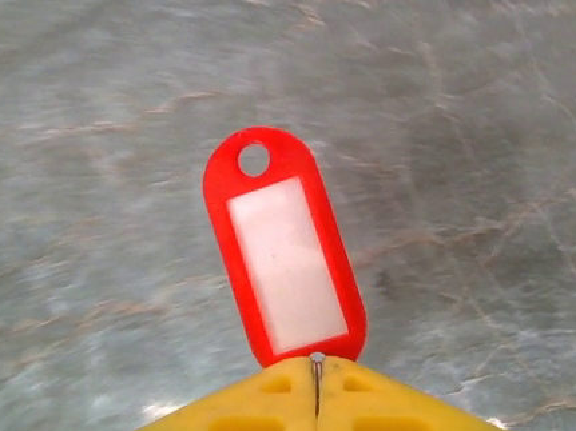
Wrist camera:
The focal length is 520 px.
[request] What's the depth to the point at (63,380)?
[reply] 172 mm
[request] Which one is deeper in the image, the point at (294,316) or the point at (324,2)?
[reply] The point at (324,2)
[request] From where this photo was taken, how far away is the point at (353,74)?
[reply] 133 mm
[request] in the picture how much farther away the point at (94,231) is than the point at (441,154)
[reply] 34 mm
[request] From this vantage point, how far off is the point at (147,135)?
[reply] 153 mm
